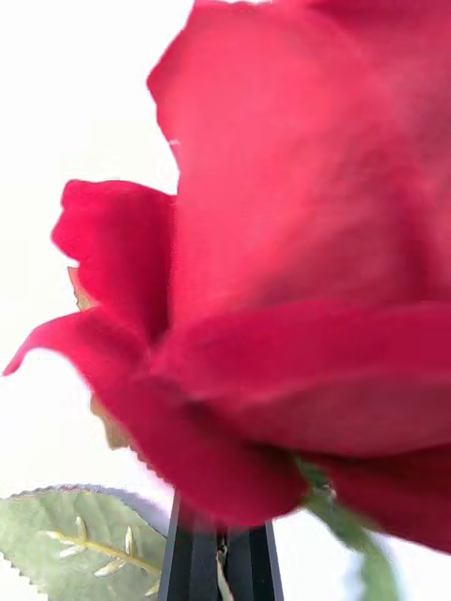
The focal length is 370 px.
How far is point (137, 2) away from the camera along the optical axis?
100 millimetres

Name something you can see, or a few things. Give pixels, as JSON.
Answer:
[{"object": "leaf", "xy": [75, 541]}]
